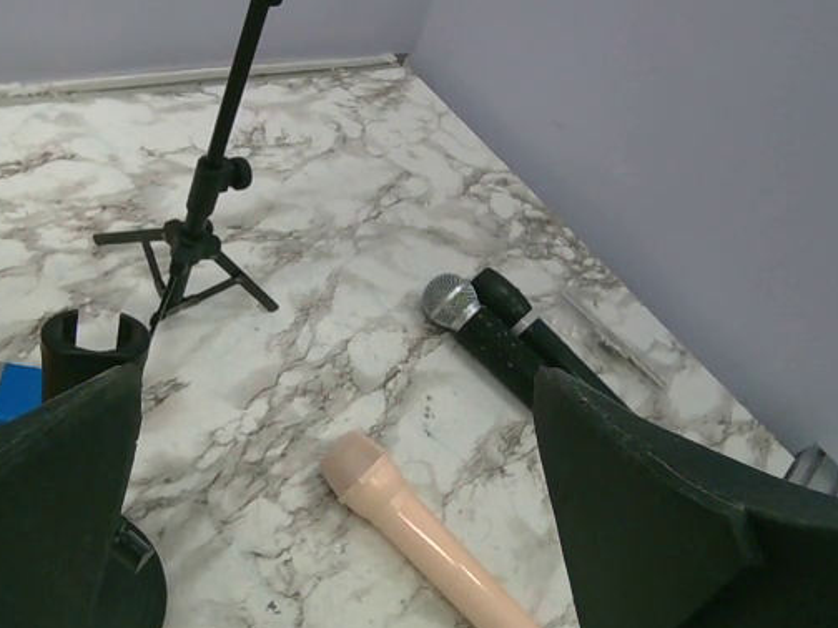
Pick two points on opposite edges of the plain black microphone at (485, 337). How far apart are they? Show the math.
Actual size ≈ 4.3 cm
Edges: (470, 355), (502, 320)
Apparent size = sqrt((502 - 470)^2 + (355 - 320)^2) = 47 px
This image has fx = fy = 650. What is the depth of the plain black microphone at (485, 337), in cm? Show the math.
Distance = focal length * actual size / apparent size = 650 * 4.3 / 47 = 59.5 cm
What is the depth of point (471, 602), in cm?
44.0
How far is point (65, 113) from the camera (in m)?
0.616
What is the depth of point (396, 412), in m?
0.549
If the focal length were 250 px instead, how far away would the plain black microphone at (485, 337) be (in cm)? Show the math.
Distance = focal length * actual size / apparent size = 250 * 4.3 / 47 = 22.9 cm
